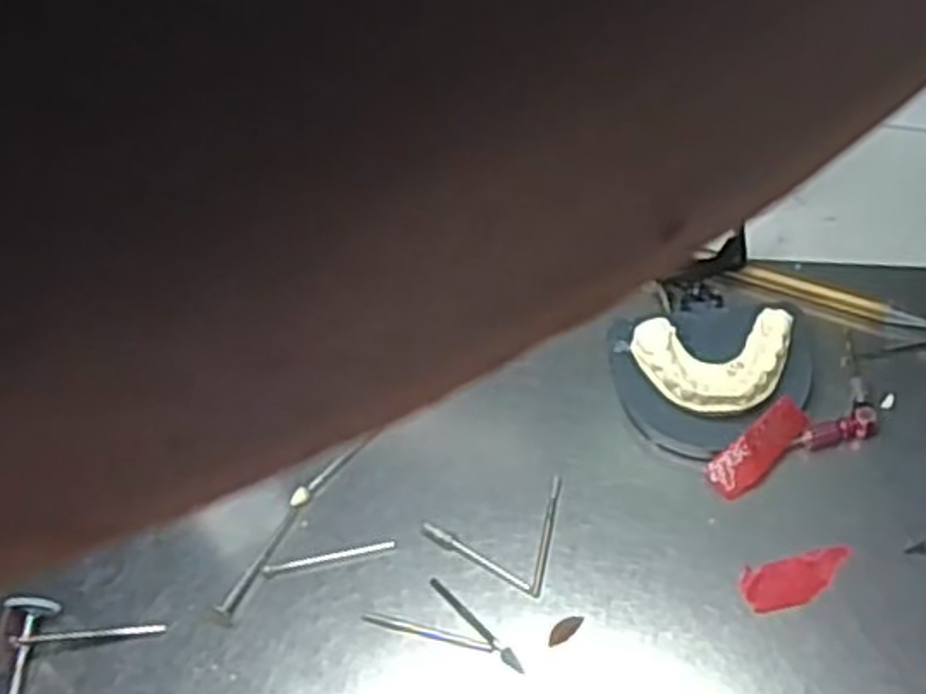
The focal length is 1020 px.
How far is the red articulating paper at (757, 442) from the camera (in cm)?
35.0
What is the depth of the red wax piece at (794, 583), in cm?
32.8
